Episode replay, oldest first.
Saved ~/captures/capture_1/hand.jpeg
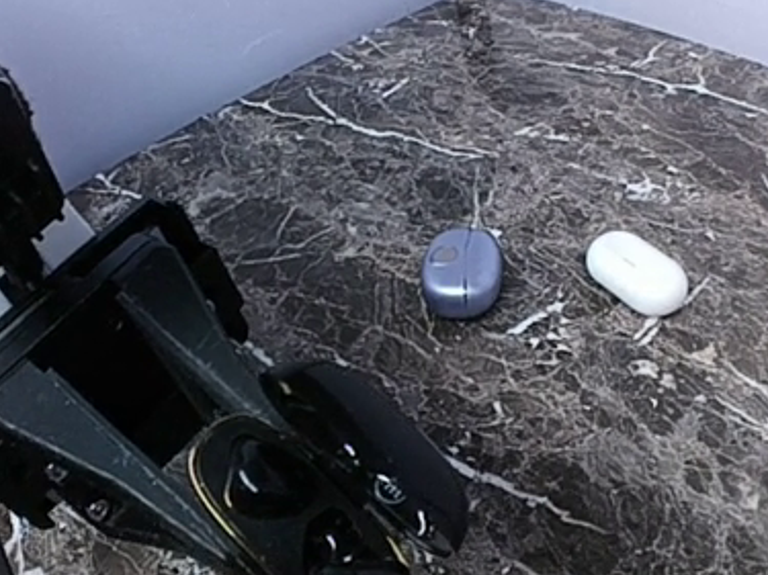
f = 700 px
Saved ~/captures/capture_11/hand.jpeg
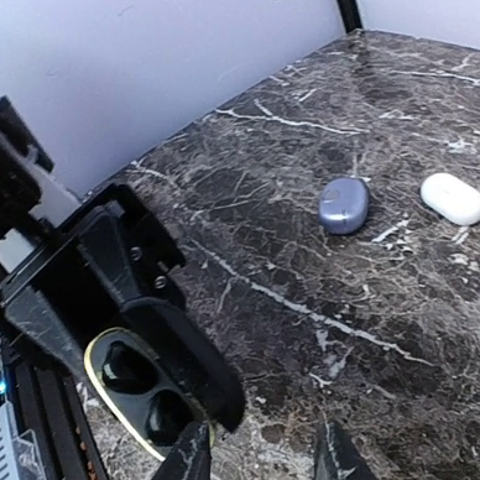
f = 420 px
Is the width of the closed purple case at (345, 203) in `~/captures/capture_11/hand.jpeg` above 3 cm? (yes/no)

Yes.

